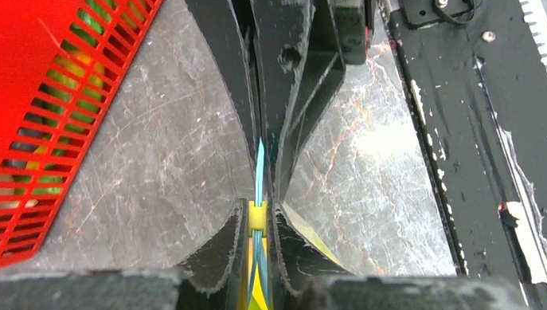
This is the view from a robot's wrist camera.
Query: Depth of the yellow slider at x=259, y=214 from the viewer? A rough figure will do.
Result: It's 13 cm away.
Query: What's the length of the vector from the yellow slider at x=259, y=214 to the black base rail at x=477, y=130? A rough figure will do.
Result: Looks like 28 cm.
Query: What depth would a depth sensor at the camera report for the black base rail at x=477, y=130? A rough figure will do.
Result: Depth: 32 cm.
Query: Estimate depth: the spot at pixel x=523, y=109. A rough figure will do.
Result: About 32 cm from the camera.
Query: I need to know: is the spot at pixel x=284, y=102 nearer the camera than the spot at pixel x=416, y=131 is?
Result: Yes.
